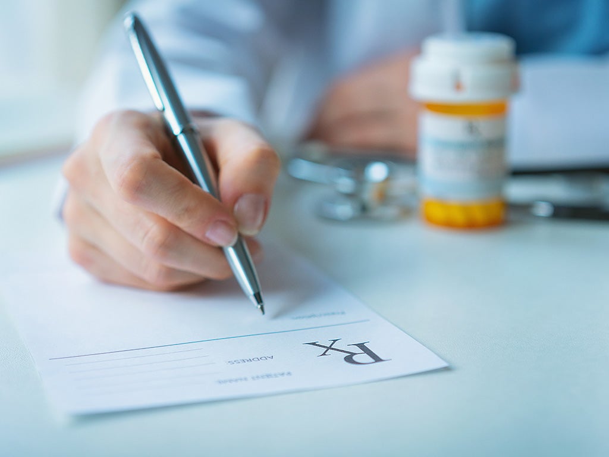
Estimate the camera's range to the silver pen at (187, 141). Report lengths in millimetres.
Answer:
Roughly 408 millimetres from the viewpoint.
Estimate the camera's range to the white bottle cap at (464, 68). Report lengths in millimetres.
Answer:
Roughly 458 millimetres from the viewpoint.
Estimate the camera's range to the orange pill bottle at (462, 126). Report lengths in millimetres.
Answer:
Roughly 465 millimetres from the viewpoint.
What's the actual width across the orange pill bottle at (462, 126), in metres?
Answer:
Best guess: 0.038 metres.
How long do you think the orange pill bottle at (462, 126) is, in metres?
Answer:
It comes to about 0.085 metres.
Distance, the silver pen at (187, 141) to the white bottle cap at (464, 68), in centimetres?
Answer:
Looks like 12.9 centimetres.
